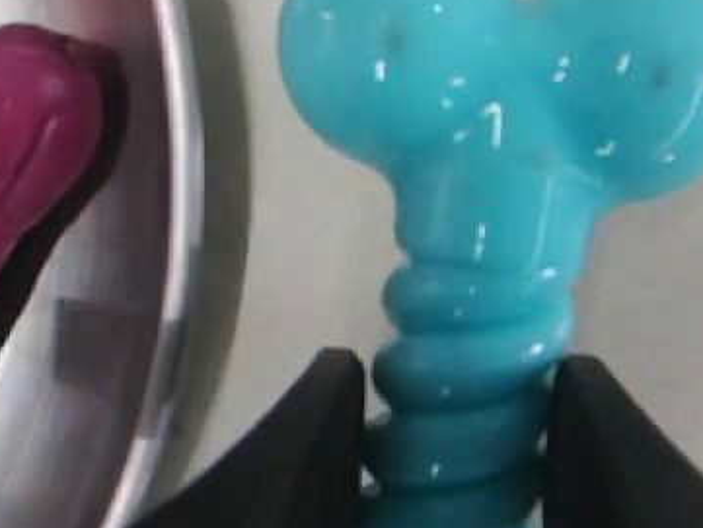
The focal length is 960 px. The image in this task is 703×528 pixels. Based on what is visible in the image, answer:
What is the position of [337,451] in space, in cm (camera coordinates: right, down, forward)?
(-0.1, 1.8, 9.6)

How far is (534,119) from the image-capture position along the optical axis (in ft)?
0.340

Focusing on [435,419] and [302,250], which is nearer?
[435,419]

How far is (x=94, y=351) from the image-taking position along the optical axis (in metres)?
0.142

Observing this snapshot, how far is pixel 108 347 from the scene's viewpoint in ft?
0.465

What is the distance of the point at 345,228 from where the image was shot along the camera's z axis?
0.145 m

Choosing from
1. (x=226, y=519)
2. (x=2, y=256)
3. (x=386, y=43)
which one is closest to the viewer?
(x=226, y=519)

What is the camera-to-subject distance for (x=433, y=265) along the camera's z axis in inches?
4.18

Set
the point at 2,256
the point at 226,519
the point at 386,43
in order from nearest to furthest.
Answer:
1. the point at 226,519
2. the point at 386,43
3. the point at 2,256

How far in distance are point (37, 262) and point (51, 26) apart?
0.033m

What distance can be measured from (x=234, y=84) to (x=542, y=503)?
0.237ft

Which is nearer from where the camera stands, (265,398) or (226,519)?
(226,519)

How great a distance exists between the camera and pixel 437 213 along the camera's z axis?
0.105 metres

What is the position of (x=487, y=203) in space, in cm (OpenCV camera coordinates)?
(1.5, -0.7, 10.3)

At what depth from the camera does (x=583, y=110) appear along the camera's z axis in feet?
0.334

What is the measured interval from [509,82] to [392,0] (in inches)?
0.62

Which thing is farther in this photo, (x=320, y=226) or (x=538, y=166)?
(x=320, y=226)

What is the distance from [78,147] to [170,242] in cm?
1.8

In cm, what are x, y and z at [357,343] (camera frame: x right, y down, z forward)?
(0.1, 1.2, 14.8)

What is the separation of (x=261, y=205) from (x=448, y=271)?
1.86 inches

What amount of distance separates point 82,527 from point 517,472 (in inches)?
2.70

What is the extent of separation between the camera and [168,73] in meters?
0.129

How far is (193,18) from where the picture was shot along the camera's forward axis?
0.140m
